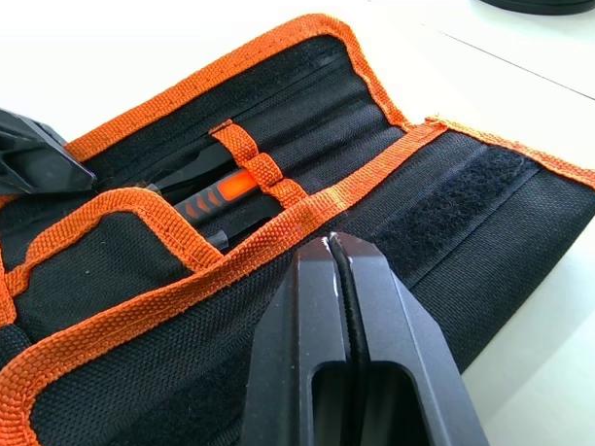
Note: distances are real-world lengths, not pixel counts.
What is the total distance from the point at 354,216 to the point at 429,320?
0.051 metres

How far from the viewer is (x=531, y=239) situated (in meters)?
0.104

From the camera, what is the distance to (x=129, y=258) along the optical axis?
0.354 ft

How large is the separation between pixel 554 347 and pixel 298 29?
14.9cm

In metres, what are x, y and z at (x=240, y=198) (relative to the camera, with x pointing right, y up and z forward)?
(-0.020, 0.009, 0.133)

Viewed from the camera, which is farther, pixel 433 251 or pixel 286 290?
pixel 433 251

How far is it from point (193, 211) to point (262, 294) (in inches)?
1.87

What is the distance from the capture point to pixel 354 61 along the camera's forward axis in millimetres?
163

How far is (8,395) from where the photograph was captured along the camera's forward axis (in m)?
0.082

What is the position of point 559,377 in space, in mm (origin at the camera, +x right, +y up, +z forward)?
(71, -42, 103)

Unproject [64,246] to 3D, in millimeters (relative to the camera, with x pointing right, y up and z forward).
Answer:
(-71, -7, 114)

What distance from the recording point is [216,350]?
0.299ft

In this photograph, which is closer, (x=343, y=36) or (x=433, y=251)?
(x=433, y=251)

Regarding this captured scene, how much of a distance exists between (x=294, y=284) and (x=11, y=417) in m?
0.069

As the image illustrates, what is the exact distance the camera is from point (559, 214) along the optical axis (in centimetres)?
10.8

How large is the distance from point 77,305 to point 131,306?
0.023 metres

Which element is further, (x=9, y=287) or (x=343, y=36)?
(x=343, y=36)

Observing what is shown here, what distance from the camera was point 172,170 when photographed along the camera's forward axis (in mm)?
144

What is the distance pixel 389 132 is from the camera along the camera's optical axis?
136mm

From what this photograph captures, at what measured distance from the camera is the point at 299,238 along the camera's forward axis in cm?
10.8

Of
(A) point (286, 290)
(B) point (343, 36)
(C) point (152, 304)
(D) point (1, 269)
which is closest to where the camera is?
(A) point (286, 290)

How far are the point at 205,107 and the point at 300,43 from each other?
0.163 feet

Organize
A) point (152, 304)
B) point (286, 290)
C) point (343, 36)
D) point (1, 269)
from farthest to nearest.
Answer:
point (343, 36) > point (1, 269) > point (152, 304) > point (286, 290)
